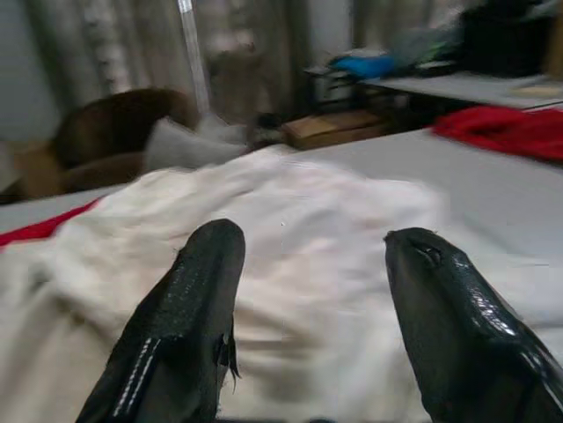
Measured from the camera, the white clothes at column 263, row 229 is 21.9 centimetres away.
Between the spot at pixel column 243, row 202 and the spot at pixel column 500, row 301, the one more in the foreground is the spot at pixel column 500, row 301.
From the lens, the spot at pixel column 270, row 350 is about 17.5 centimetres away.
